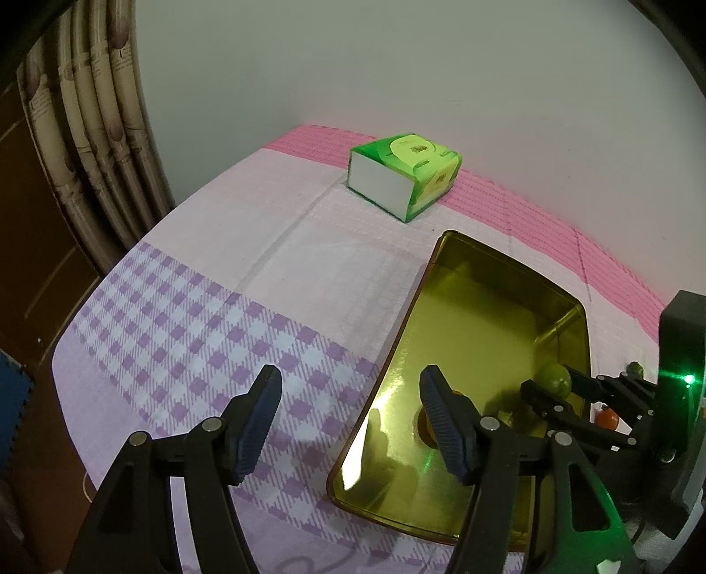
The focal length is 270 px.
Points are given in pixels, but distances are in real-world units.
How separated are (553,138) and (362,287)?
0.408m

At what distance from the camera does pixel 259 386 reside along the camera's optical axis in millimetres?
90

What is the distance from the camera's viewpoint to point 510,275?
23.7 cm

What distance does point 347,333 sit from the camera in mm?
218

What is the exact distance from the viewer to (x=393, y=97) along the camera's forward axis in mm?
372

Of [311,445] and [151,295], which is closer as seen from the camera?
[311,445]

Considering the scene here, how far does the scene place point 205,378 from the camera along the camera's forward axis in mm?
183

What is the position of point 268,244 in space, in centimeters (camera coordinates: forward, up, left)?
(26.5, 5.6, 8.4)

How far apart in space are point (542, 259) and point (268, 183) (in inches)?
15.41

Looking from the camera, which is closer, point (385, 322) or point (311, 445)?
point (311, 445)

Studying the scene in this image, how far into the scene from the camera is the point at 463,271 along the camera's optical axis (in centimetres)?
26.1

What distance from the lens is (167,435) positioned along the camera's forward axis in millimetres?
151

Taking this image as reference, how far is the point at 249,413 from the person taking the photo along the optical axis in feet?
0.246

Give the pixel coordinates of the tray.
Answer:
[467,270]

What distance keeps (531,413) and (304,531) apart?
20.6cm

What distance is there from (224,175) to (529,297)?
16.69 inches

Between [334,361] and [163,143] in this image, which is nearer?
[334,361]

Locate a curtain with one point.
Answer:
(102, 124)

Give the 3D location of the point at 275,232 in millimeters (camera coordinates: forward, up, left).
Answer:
(276, 71, 80)

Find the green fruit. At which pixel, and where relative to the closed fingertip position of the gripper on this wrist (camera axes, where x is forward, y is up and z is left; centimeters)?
(553, 379), offset (2.8, -2.5, -15.4)
